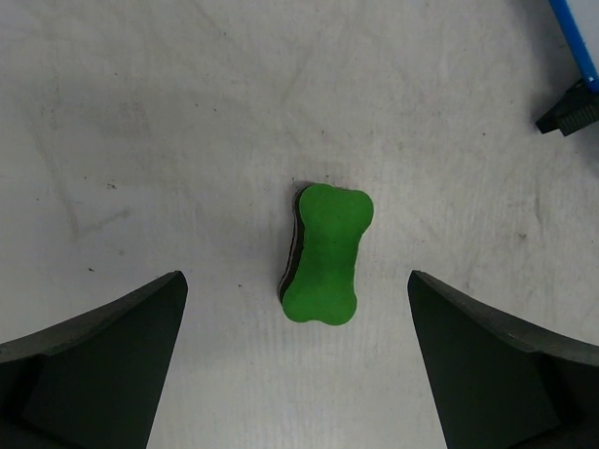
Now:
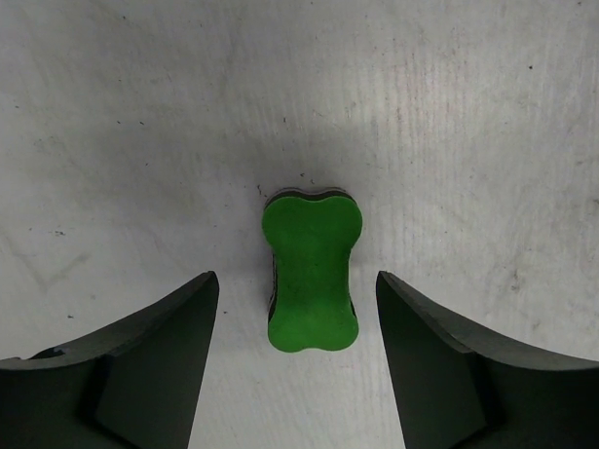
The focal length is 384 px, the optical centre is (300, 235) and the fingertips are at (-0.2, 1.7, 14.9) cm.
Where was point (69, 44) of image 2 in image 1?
[177, 40]
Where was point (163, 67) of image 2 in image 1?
[243, 74]
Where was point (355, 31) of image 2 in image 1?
[381, 84]
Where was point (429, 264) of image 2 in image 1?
[408, 265]
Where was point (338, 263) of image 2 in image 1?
[351, 244]
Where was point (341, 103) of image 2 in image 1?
[364, 130]
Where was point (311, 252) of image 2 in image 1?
[333, 231]
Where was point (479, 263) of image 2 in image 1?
[443, 270]
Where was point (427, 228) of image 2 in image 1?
[410, 236]
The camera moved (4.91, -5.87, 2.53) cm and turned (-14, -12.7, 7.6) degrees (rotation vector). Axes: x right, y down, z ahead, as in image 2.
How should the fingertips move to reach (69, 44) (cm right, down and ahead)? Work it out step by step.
Match in image 1: (177, 40)
Lens distortion: small
Without the rotation = (177, 40) rotated by (14, 12.7, -7.6) degrees = (220, -65)
Parallax in x = 220 - 69 = 151 px
Pixels from centre = 220 - 300 = -80 px
Depth = (focal length × move right - pixels from centre × move ahead) / parallax = (384 × 4.91 - (-80) × 2.53) / 151 = (1885.44 - (-202.4)) / 151 = 2087.84 / 151 = 13.8 cm
Right of the camera ≈ -8.4 cm
Down from the camera ≈ -7.0 cm
From the fingertips = (right, down, depth) - fingertips = (-8.4, -7.0, 13.8) - (-0.2, 1.7, 14.9) = (-8.2, -8.7, -1.1) cm
Is that point where the fingertips would close? no
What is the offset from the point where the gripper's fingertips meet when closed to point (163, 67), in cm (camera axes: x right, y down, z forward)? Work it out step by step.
Match in image 1: (243, 74)
Lens distortion: small
Without the rotation = (243, 74) rotated by (14, 12.7, -7.6) degrees = (296, -43)
Parallax in x = 296 - 163 = 133 px
Pixels from centre = 296 - 300 = -4 px
Depth = (focal length × move right - pixels from centre × move ahead) / parallax = (384 × 4.91 - (-4) × 2.53) / 133 = (1885.44 - (-10.12)) / 133 = 1895.56 / 133 = 14.3 cm
Right of the camera = (x - centre x) × depth / focal length = (163 - 300) × 14.3 / 384 = -5.1 cm
Down from the camera = (y - centre y) × depth / focal length = (67 - 235) × 14.3 / 384 = -6.3 cm
From the fingertips = (right, down, depth) - fingertips = (-5.1, -6.3, 14.3) - (-0.2, 1.7, 14.9) = (-4.9, -8.0, -0.6) cm
Is that point where the fingertips would close? no
